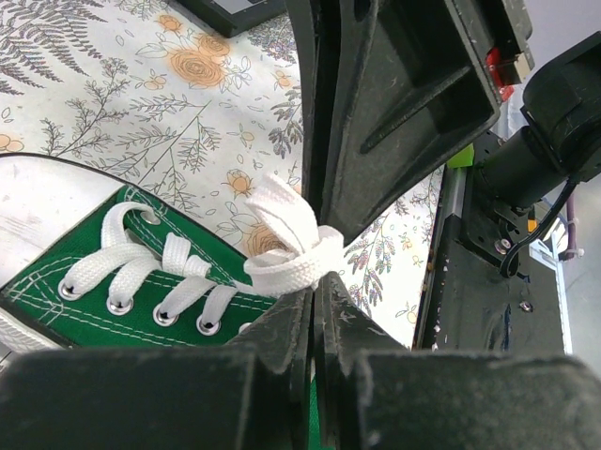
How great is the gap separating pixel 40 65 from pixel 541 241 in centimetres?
44.2

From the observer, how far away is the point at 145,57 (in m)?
0.315

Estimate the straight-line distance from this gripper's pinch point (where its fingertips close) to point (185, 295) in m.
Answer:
0.053

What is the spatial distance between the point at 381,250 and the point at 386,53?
0.183 meters

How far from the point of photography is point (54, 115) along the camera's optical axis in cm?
25.3

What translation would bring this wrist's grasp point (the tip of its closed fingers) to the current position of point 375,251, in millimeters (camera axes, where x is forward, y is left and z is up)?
(146, -48, 1)

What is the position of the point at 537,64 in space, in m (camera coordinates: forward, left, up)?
(0.589, -0.360, 0.245)

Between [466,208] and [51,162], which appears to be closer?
[51,162]

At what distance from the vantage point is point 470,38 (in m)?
0.133

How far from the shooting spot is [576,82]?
0.957ft

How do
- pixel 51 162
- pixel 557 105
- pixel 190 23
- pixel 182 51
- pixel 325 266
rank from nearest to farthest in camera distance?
pixel 325 266 → pixel 51 162 → pixel 557 105 → pixel 182 51 → pixel 190 23

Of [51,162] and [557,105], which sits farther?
[557,105]

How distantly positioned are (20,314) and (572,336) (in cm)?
38.1

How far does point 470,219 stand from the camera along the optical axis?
1.139 ft

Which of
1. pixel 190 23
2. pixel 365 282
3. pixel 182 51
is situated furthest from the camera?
pixel 190 23

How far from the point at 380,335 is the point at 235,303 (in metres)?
0.091

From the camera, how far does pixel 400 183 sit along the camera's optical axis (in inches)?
5.88

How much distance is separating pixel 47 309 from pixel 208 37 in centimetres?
28.3

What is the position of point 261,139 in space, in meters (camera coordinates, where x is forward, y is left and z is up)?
(0.314, 0.029, 0.066)

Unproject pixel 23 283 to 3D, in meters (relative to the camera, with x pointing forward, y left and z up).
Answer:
(0.157, 0.104, -0.022)

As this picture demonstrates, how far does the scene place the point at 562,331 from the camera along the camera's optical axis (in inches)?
12.70

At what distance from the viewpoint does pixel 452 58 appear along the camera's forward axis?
0.138 meters

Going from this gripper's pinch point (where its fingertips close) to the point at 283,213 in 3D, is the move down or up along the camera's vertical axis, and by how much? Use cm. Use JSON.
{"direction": "up", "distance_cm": 2.4}

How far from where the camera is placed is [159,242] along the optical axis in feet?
0.590

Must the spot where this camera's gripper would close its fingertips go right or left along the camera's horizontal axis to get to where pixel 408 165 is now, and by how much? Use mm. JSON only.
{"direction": "right", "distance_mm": 34}

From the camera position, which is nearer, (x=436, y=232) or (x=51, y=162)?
(x=51, y=162)

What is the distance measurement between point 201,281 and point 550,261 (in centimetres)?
35.3
